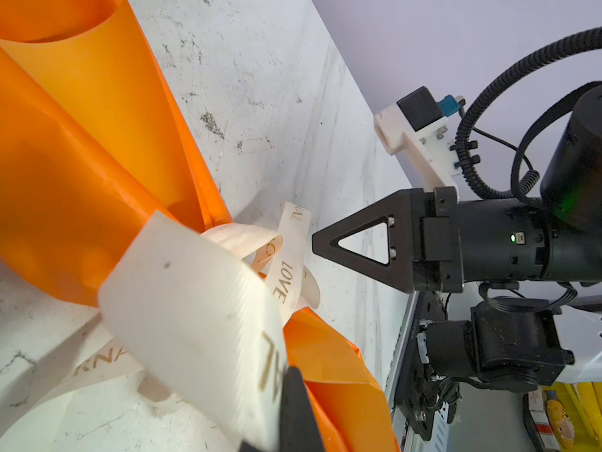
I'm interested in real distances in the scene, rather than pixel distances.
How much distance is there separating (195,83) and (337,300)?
0.25m

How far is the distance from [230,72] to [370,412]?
302mm

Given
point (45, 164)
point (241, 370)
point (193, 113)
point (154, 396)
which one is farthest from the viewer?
point (193, 113)

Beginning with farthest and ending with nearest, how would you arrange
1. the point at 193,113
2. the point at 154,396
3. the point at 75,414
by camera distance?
the point at 193,113, the point at 154,396, the point at 75,414

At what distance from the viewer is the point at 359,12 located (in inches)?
21.52

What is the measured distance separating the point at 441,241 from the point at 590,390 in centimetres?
68.4

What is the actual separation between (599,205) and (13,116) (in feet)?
0.91

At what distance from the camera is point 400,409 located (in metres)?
0.38

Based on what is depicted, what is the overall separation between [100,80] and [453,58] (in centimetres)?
54.7

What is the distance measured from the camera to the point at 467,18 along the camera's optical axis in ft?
1.61

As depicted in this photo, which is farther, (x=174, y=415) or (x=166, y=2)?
(x=166, y=2)

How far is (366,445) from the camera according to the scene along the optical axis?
193 millimetres

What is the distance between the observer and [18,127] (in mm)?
111

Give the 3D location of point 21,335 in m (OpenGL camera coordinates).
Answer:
(-0.143, -0.052, -0.156)

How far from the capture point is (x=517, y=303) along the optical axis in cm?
36.8

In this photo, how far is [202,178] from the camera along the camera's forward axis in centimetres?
19.6

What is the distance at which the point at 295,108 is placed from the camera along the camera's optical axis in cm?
38.7

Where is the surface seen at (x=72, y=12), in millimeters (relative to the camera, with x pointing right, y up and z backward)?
(-136, 119, -174)

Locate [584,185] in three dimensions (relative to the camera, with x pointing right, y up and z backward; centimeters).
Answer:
(15.3, 2.1, -17.9)

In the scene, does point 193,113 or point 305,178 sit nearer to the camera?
point 193,113

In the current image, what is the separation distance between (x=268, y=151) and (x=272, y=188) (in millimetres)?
39

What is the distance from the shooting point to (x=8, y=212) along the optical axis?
0.408 ft

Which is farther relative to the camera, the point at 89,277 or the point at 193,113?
the point at 193,113
